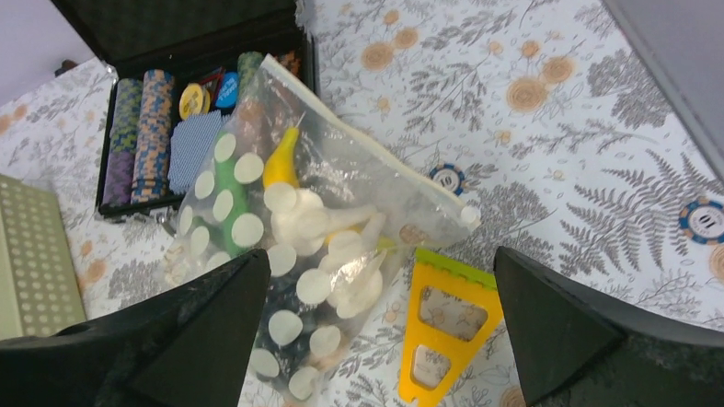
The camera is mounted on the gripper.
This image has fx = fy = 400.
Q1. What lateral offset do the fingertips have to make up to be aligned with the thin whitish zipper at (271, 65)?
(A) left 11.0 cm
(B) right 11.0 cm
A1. (A)

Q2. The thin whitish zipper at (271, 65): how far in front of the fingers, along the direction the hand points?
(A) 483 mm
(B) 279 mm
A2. (B)

